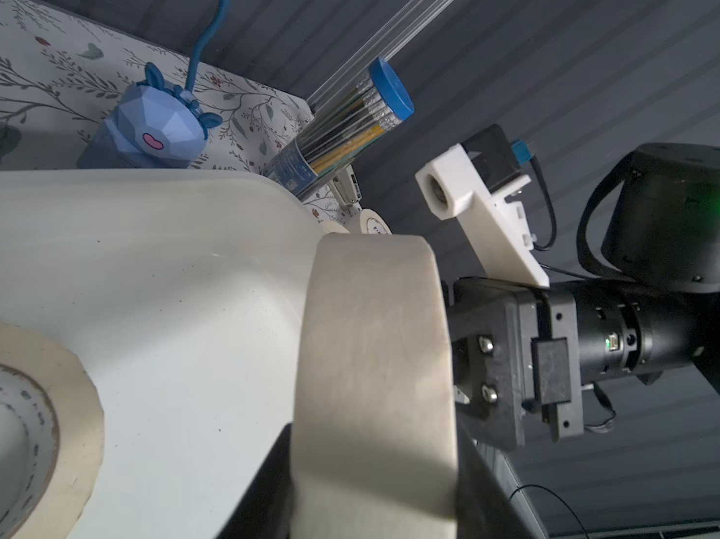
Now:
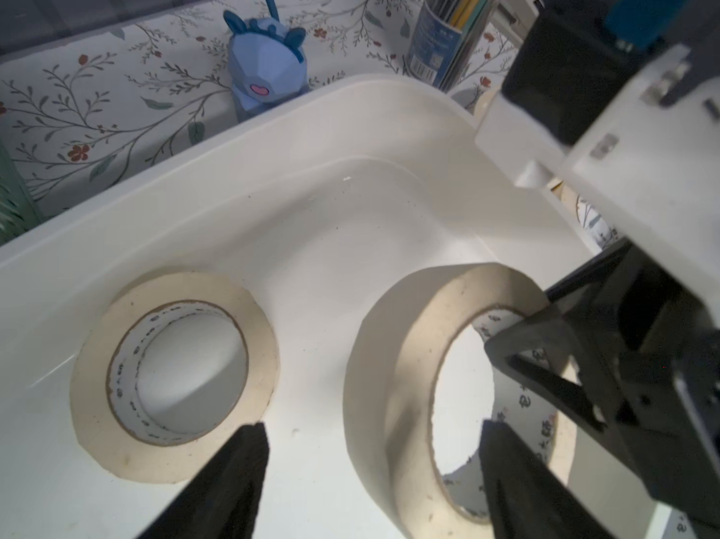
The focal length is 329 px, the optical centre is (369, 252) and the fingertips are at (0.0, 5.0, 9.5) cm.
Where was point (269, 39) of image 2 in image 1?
[186, 109]
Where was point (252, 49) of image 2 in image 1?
[165, 107]
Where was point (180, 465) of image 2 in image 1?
out of view
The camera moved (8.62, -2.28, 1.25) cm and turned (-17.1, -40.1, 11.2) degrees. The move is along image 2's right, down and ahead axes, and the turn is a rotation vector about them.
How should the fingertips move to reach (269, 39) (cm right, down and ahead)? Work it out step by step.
Same point in image 1: (186, 109)
Lens distortion: small
Corrected for the turn = (186, 109) rotated by (17.1, 40.1, -11.2) degrees = (391, 22)
Parallax in x = 391 - 269 = 122 px
Pixels from centre = 391 - 369 = 22 px
Depth = (focal length · move right - pixels from centre · move ahead) / parallax = (329 · 8.62 - 22 · 1.25) / 122 = (2835.98 - 27.5) / 122 = 2808.48 / 122 = 23.0 cm
Right of the camera ≈ -7.0 cm
Down from the camera ≈ -14.0 cm
Offset = (right, down, depth) - fingertips = (-7.0, -14.0, 23.0) - (0.0, 5.0, 9.5) = (-7.0, -19.0, 13.5) cm
Between the fingers? no
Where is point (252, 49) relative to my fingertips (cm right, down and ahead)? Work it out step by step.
Same point in image 1: (165, 107)
Lens distortion: small
Corrected for the turn = (165, 107) rotated by (17.1, 40.1, -11.2) degrees = (374, 31)
Parallax in x = 374 - 252 = 122 px
Pixels from centre = 374 - 369 = 5 px
Depth = (focal length · move right - pixels from centre · move ahead) / parallax = (329 · 8.62 - 5 · 1.25) / 122 = (2835.98 - 6.25) / 122 = 2829.73 / 122 = 23.2 cm
Right of the camera ≈ -8.3 cm
Down from the camera ≈ -13.5 cm
Offset = (right, down, depth) - fingertips = (-8.3, -13.5, 23.2) - (0.0, 5.0, 9.5) = (-8.3, -18.5, 13.7) cm
Between the fingers? no
